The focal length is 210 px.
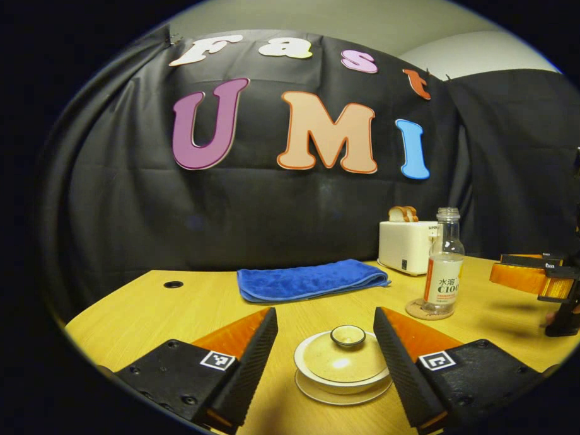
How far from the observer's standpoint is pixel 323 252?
0.61m

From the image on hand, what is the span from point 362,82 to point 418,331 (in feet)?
2.96

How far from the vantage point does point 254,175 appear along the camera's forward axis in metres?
0.57

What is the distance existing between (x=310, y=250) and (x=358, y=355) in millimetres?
498

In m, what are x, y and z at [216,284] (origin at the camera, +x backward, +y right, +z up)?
(-0.463, -0.192, -0.186)

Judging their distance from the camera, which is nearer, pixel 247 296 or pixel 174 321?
pixel 174 321

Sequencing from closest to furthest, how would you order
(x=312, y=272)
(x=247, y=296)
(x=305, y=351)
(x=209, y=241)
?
(x=305, y=351) → (x=247, y=296) → (x=312, y=272) → (x=209, y=241)

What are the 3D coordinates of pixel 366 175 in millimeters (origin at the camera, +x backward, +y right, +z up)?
(-615, 247, 159)

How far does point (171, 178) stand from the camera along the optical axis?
0.52 metres

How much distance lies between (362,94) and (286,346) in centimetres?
87.7

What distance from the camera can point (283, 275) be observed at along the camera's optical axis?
463 mm

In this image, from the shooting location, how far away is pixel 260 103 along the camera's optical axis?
0.55 m

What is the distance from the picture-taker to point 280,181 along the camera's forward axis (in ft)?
1.91

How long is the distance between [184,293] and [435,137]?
3.545 feet

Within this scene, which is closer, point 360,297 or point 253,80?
point 360,297

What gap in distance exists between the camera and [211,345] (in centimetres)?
8.3

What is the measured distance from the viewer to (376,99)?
2.021ft
